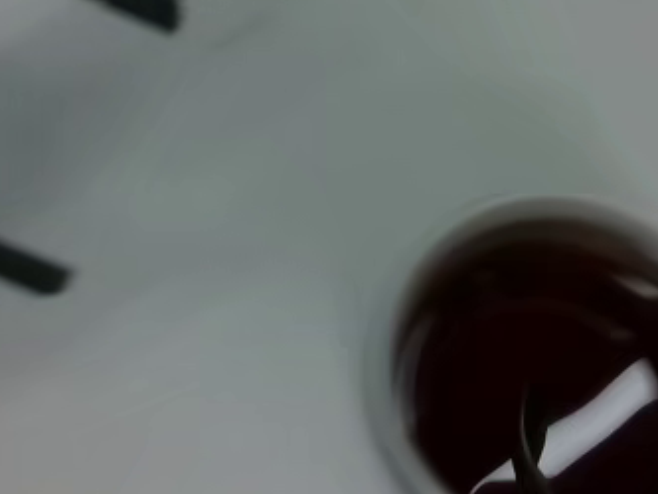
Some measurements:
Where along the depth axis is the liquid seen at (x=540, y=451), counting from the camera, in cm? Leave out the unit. 29.7
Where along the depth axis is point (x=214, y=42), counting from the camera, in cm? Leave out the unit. 36.7
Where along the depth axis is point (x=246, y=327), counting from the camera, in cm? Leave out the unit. 34.7
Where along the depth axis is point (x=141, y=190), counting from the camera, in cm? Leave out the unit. 36.0
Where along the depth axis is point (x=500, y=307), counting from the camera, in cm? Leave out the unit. 30.3
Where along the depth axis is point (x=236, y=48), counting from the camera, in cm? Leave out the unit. 36.6
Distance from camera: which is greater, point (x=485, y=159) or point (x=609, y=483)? point (x=485, y=159)
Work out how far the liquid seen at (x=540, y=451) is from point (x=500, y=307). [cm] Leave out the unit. 3.6
